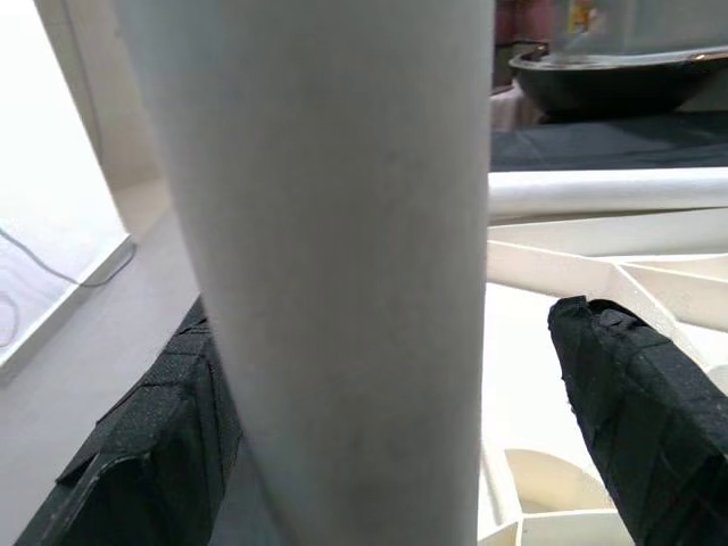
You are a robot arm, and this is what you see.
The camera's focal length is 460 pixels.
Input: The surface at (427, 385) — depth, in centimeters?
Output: 6
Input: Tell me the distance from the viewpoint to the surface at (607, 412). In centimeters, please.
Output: 8
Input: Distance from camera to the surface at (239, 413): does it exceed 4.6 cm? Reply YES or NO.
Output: YES
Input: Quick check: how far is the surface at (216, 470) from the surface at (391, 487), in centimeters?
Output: 3
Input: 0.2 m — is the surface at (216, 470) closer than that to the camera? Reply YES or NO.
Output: YES
